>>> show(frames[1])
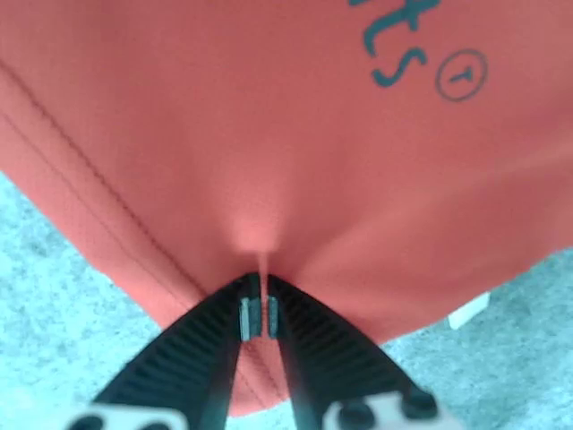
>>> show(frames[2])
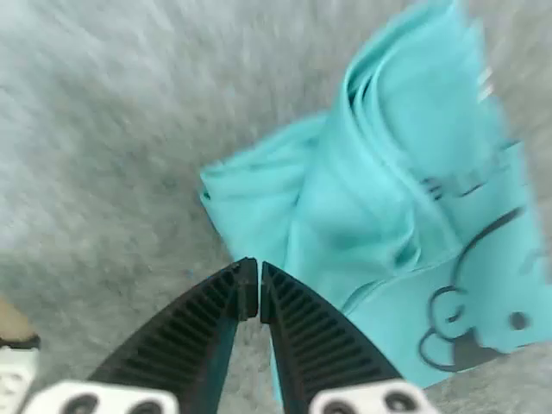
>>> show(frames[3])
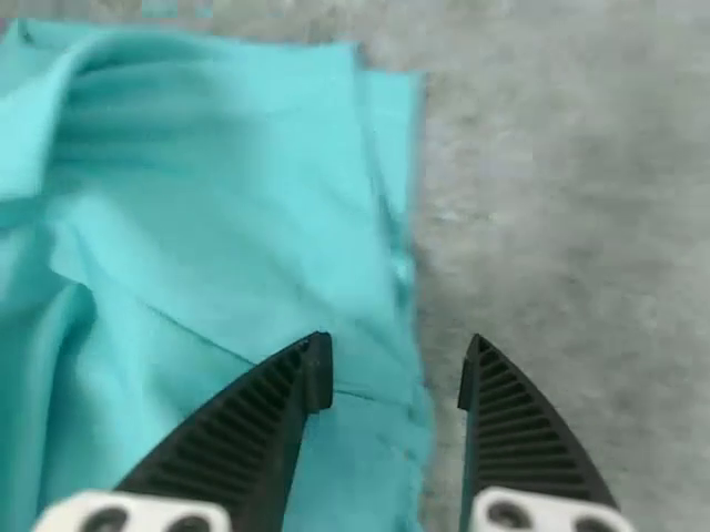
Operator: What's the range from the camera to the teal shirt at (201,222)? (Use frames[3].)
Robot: The teal shirt at (201,222) sits about 139 mm away.
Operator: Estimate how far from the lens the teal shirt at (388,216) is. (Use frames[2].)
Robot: Maybe 175 mm.
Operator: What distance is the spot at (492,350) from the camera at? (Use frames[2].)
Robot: The spot at (492,350) sits about 212 mm away.
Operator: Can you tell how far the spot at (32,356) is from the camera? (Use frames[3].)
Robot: The depth is 139 mm.
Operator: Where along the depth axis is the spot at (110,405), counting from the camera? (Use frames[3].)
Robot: The spot at (110,405) sits about 145 mm away.
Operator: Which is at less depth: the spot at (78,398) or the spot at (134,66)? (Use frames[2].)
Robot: The spot at (78,398) is nearer the lens.
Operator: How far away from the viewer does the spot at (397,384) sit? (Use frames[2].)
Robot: Looks like 77 mm.
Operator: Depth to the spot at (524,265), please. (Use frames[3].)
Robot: The spot at (524,265) sits about 161 mm away.
